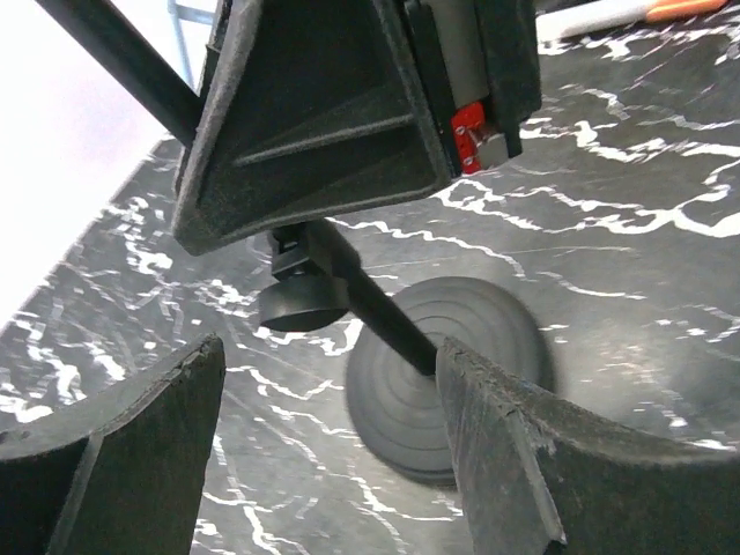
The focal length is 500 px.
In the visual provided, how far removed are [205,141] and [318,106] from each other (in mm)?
29

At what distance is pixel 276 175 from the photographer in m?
0.133

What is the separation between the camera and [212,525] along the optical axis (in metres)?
0.288

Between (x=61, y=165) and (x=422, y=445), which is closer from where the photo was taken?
(x=422, y=445)

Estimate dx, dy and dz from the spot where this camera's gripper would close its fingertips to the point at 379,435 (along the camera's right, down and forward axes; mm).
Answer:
(17, 66, 120)

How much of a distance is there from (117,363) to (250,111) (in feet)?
1.194

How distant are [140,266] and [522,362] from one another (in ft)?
1.250

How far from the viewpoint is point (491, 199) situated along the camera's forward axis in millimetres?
332

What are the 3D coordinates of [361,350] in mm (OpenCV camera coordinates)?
(-6, 45, 304)

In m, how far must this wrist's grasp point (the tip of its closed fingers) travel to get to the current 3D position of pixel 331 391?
0.163

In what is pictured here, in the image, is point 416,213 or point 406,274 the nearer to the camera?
point 406,274

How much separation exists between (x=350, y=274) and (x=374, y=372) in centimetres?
12.0

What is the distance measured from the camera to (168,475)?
0.314ft

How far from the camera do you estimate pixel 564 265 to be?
28.4 centimetres

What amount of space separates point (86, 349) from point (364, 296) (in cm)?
36.4

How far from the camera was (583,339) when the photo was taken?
0.844 feet

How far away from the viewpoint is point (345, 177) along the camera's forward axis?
138 millimetres

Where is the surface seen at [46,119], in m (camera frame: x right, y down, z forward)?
(-0.366, -0.179, 0.539)

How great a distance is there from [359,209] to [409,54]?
0.152 feet

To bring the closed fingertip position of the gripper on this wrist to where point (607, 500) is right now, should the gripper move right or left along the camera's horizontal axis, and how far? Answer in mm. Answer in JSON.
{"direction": "right", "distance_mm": 39}

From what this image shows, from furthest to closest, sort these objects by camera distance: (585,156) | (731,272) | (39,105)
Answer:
(39,105) > (585,156) > (731,272)

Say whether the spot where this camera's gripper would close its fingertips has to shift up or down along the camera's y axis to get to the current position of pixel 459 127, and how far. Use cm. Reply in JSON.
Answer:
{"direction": "up", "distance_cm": 5.4}

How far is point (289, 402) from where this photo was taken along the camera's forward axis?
31.3cm

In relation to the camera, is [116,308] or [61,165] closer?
[116,308]

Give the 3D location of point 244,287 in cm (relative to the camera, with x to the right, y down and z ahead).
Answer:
(-10.0, 0.8, 39.2)

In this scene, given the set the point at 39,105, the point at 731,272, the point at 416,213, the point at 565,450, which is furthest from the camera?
the point at 39,105

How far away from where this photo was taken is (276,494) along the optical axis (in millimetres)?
281
